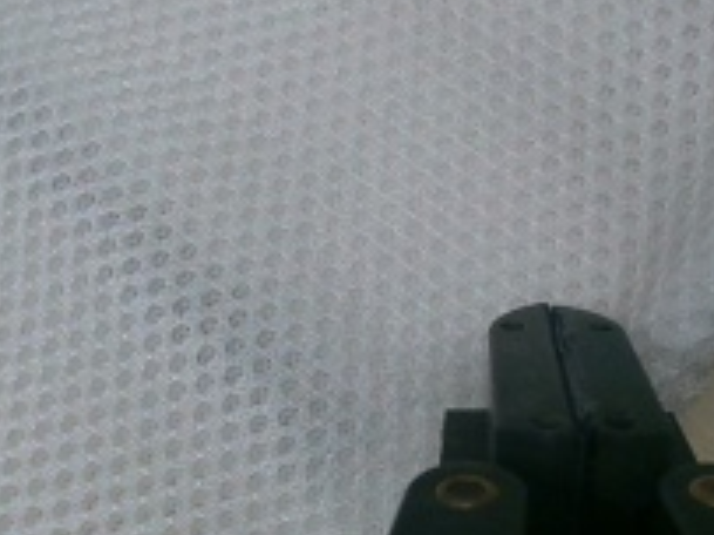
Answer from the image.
depth of point 5,139	15 cm
point 451,163 depth estimate	11 cm
point 638,311 depth value	9 cm
distance between point 374,367 and point 311,258	3 cm
sensor-to-point 374,367 distance	10 cm
point 311,258 depth (from camera)	13 cm
point 325,65 depth beyond point 501,205	3 cm
point 451,163 → point 325,65 length	4 cm
